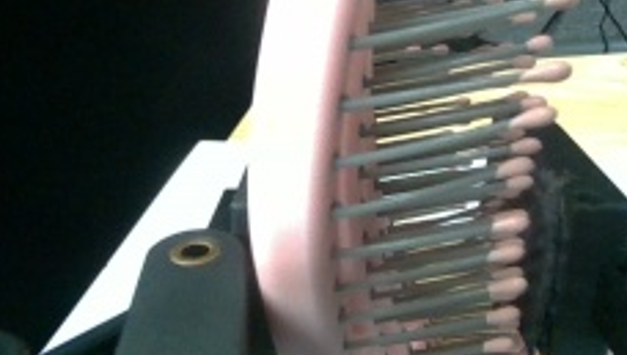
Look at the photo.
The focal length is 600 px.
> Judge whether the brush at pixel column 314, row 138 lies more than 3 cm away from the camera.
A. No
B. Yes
B
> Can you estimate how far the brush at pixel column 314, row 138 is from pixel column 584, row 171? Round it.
4 cm
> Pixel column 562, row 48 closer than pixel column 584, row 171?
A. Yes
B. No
B
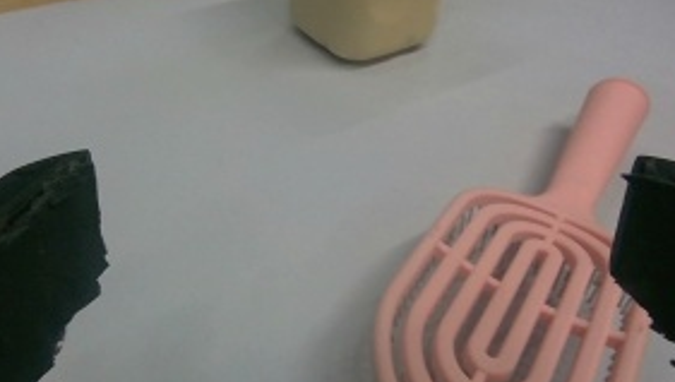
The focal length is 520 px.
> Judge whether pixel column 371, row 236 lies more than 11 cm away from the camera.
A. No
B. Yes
B
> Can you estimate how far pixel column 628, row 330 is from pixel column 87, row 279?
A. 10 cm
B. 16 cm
B
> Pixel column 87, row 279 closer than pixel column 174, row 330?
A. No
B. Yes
B
